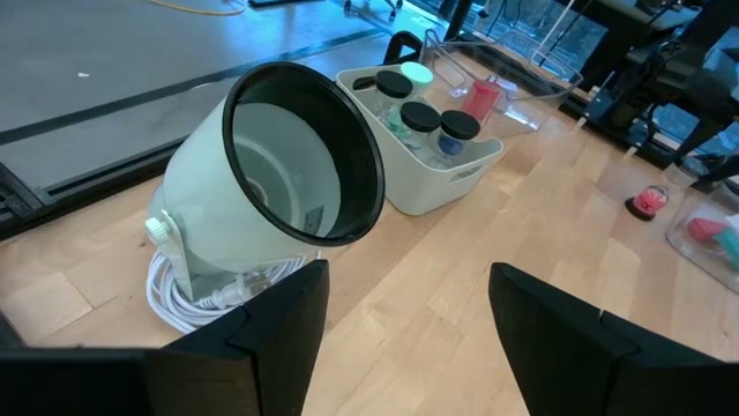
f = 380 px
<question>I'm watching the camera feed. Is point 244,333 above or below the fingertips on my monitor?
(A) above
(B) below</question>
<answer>B</answer>
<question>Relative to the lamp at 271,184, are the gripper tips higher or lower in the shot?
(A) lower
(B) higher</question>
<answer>A</answer>
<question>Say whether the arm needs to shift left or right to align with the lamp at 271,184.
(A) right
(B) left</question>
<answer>B</answer>
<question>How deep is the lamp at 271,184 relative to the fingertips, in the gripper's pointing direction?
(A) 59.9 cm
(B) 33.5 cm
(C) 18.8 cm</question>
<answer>C</answer>
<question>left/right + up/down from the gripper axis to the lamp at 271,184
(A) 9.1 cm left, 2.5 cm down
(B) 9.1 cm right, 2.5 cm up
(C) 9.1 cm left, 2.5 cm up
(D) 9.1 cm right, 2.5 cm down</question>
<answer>A</answer>
